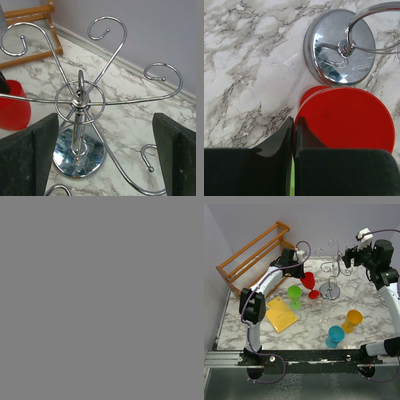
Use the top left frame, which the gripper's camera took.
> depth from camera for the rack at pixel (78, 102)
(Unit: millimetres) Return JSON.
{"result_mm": 206}
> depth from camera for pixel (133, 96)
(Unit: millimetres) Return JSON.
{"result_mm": 588}
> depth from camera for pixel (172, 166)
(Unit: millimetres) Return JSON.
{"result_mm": 101}
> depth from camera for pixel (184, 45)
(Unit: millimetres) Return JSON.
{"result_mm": 488}
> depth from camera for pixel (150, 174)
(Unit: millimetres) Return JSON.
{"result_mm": 491}
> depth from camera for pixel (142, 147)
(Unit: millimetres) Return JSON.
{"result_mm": 519}
